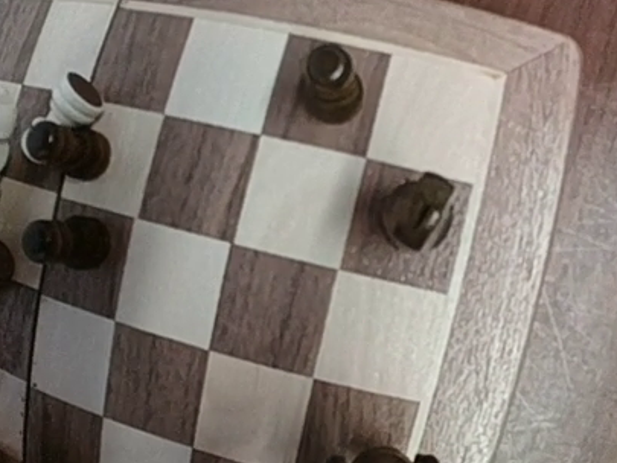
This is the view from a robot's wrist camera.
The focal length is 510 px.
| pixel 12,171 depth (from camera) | 5.9 inches. |
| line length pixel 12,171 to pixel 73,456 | 3.6 inches. |
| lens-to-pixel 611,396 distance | 5.8 inches. |
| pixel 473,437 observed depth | 5.1 inches. |
